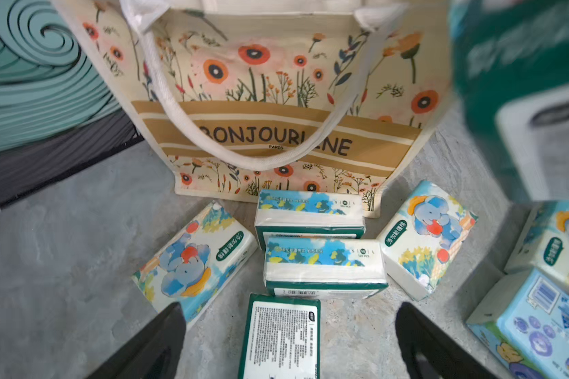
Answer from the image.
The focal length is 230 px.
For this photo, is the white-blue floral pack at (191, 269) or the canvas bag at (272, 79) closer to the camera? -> The canvas bag
